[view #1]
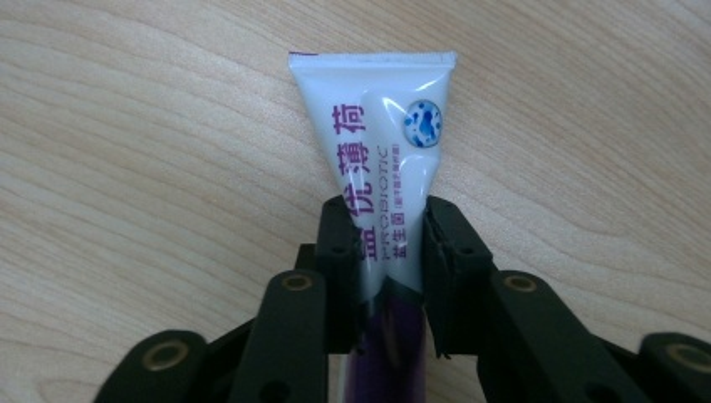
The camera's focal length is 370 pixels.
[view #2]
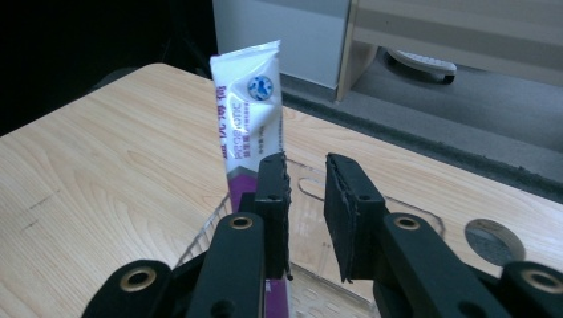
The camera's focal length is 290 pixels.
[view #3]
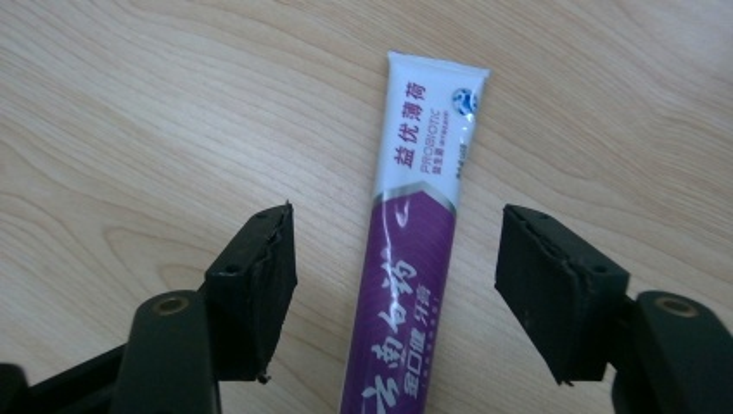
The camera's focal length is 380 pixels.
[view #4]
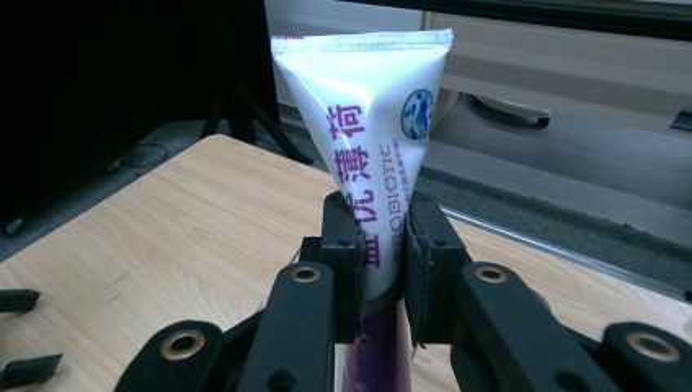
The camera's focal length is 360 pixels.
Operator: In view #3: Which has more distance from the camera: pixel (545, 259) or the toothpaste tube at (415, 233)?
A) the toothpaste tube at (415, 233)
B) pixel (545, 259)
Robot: A
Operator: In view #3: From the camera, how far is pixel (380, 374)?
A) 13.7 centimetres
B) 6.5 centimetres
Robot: A
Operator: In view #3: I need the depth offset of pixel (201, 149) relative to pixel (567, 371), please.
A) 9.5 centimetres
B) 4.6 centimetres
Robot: A
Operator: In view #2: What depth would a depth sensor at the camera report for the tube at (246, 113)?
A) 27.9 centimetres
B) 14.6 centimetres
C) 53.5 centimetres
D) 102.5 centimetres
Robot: B
